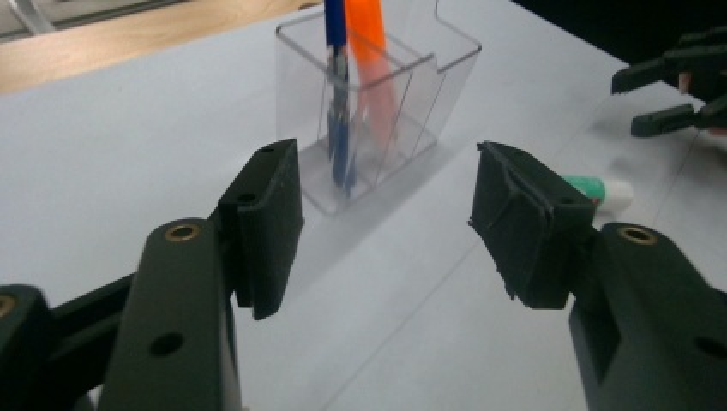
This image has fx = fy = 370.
* **closest between the holder near (378, 110) and the point at (235, 209):** The point at (235, 209).
* **closest between the point at (134, 230) and the pen near (340, 95):** The pen near (340, 95).
* **closest between the marker near (371, 69) and the point at (359, 355):** The point at (359, 355).
* **closest between the point at (679, 261) and the point at (594, 65):** The point at (679, 261).
